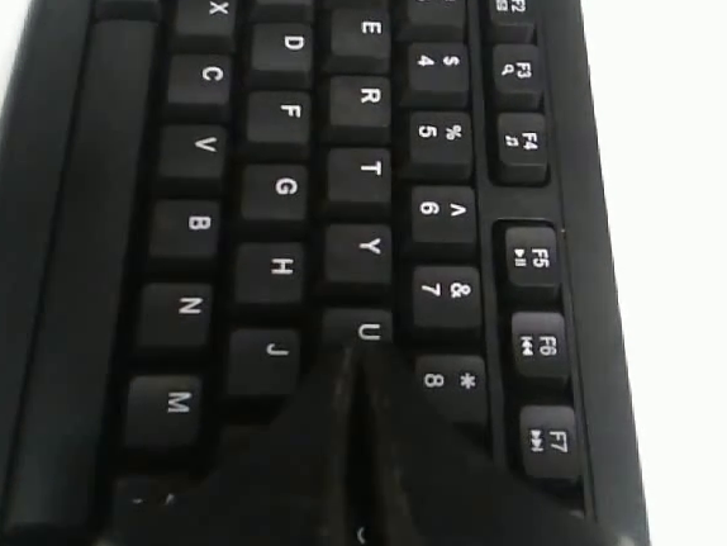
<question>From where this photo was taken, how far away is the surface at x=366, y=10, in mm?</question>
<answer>153</answer>
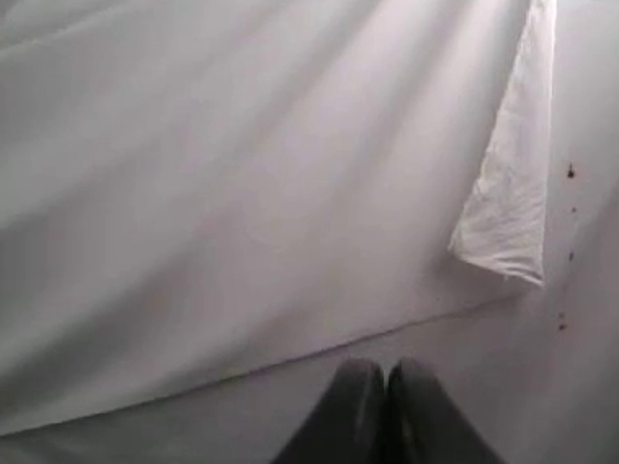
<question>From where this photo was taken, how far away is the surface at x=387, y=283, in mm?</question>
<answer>1310</answer>
